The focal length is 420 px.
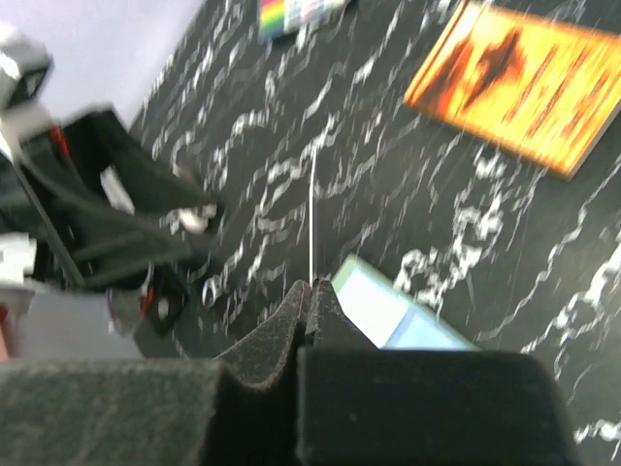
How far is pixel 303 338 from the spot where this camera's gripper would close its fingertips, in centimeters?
5.8

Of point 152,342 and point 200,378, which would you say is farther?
point 152,342

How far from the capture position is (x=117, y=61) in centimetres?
72.8

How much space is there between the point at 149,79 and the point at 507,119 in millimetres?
624

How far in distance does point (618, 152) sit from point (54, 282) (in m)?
0.581

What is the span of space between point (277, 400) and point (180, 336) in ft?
1.818

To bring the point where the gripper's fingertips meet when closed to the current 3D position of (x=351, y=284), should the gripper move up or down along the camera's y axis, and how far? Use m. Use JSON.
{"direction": "down", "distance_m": 0.031}

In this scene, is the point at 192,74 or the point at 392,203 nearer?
the point at 392,203

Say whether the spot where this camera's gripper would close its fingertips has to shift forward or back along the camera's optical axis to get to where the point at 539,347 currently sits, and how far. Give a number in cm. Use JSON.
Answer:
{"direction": "forward", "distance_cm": 16.9}

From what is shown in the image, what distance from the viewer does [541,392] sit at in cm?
3.1

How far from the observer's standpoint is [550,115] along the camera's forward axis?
1.094 ft

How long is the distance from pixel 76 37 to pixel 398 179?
576 millimetres

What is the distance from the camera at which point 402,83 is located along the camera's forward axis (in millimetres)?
447

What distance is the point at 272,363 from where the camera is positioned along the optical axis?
0.247 feet

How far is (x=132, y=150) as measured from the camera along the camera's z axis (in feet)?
1.188

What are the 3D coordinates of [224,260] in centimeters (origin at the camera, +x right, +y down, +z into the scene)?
(-10.8, 3.5, 54.2)

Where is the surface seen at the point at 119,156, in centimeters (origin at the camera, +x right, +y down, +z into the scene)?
(-16.0, -6.4, 36.4)

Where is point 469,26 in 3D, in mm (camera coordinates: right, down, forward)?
(152, -197, 393)

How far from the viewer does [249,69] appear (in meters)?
0.599

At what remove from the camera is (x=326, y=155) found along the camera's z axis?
48.4 cm

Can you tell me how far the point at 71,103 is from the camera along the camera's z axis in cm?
72.2

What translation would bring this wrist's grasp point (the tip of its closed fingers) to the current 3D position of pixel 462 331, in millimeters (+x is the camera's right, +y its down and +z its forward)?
(131, 66, 206)

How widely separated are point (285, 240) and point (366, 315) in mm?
143

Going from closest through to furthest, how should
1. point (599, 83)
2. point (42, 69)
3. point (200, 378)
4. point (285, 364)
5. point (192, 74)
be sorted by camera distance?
point (200, 378), point (285, 364), point (42, 69), point (599, 83), point (192, 74)

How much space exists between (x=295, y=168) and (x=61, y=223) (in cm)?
27.4

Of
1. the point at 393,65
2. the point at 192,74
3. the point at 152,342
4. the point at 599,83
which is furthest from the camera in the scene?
the point at 192,74

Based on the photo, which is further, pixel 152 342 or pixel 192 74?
pixel 192 74
